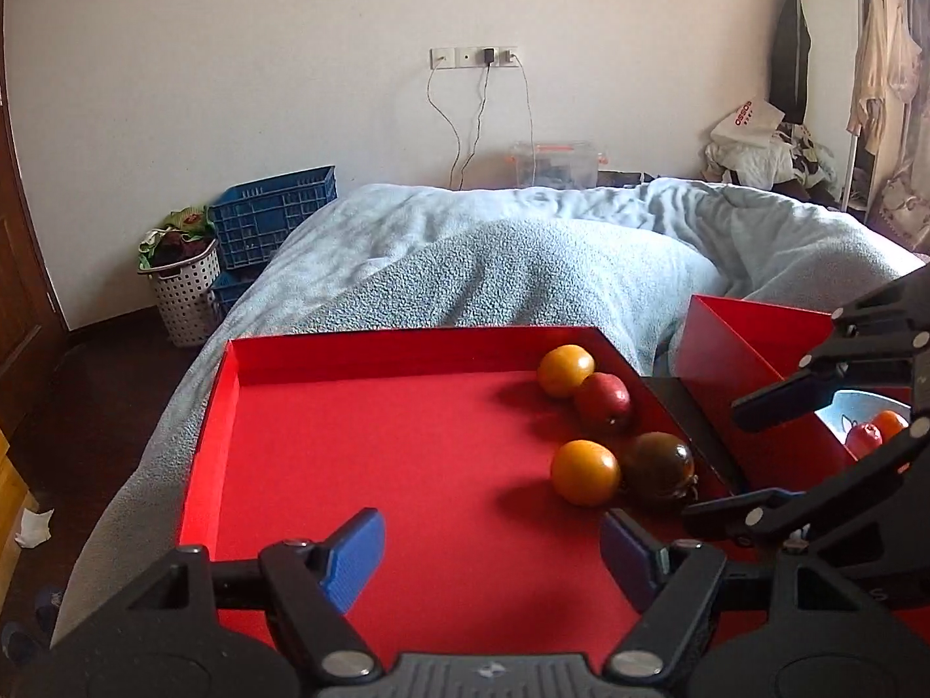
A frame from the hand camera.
If the blue plate at pixel (842, 413) were pushed to the right in the image, would it end up nearer the photo's centre?
=> no
Suppose the planner mirrors the frame horizontally. Which side, right or left, holds the blue plate at pixel (842, 413)?
=> left
Pushed sideways the long way to the frame's border, which border does the blue crate at pixel (272, 213) hit, right or left?
=> right
